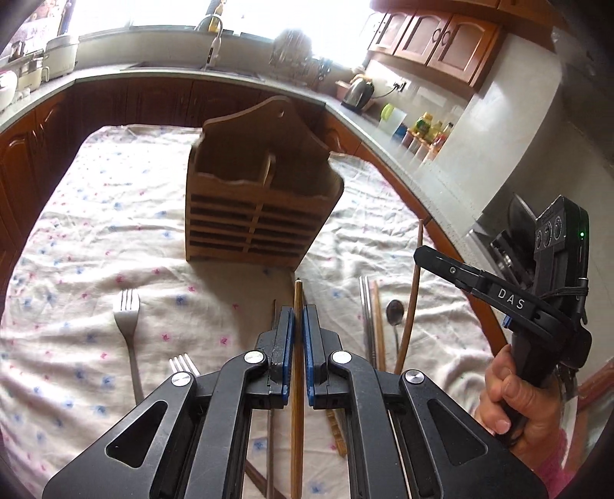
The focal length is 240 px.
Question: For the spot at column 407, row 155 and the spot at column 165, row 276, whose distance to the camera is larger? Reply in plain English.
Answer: That would be the spot at column 407, row 155.

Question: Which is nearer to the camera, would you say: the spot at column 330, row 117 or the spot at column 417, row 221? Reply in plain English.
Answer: The spot at column 417, row 221 is nearer.

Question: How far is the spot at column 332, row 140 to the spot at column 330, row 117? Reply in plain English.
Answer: Somewhere around 5.8 inches.

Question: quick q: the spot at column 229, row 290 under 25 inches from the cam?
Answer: Yes

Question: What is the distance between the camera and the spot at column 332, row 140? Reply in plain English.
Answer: 42.0 inches or so.

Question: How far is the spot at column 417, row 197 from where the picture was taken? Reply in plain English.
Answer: It's 24.8 inches away.

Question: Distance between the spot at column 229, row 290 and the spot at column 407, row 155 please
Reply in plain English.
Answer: That's roughly 37.9 inches.

